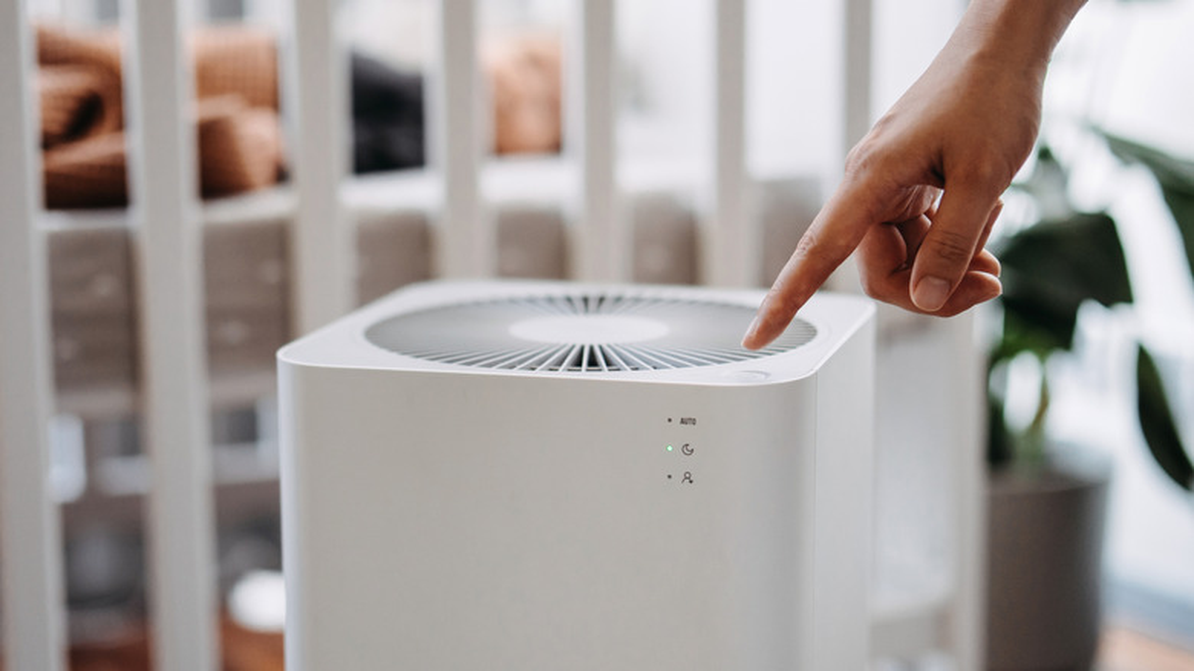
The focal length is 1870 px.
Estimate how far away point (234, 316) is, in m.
1.120
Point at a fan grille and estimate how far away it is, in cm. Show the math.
Position in the image: (582, 333)
Edges: (368, 333), (815, 333)
Span in the image = 815 - 368 = 447 px
True span ≈ 20.3 cm
Depth = focal length * true span / span in the image = 1870 * 20.3 / 447 = 84.9 cm
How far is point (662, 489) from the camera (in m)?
0.744
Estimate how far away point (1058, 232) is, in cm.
129.2
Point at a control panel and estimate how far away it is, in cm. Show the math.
Position in the image: (681, 451)
Edges: (680, 415), (681, 486)
Span in the image = sqrt((681 - 680)^2 + (486 - 415)^2) = 71 px
True span ≈ 2.8 cm
Depth = focal length * true span / span in the image = 1870 * 2.8 / 71 = 73.7 cm
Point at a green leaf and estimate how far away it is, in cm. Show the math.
Position in the image: (1056, 281)
Edges: (994, 357), (1110, 218)
Span in the image = sqrt((1110 - 994)^2 + (357 - 218)^2) = 181 px
True span ≈ 12.6 cm
Depth = focal length * true span / span in the image = 1870 * 12.6 / 181 = 130.2 cm
